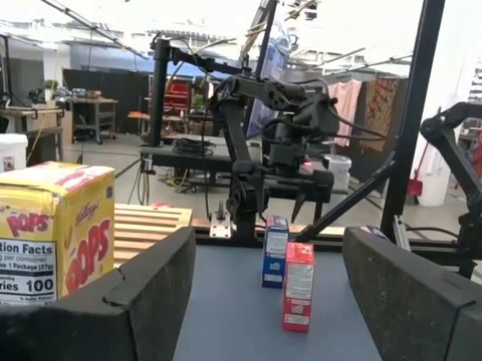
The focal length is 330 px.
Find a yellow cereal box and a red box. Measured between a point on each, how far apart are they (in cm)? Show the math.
Yellow cereal box: at (42, 205), depth ~ 13.8 cm
Red box: at (299, 269), depth ~ 47.2 cm
Offset across the image ~ 20.6 cm
Depth offset = 47.2 - 13.8 = 33.4 cm
Total distance = sqrt(offset across the image**2 + depth offset**2) = sqrt(20.6**2 + 33.4**2) = 39.2 cm
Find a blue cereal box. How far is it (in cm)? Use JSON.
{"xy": [276, 230], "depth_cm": 58.6}
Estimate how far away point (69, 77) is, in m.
5.162
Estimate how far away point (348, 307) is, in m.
0.575
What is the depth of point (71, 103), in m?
5.157
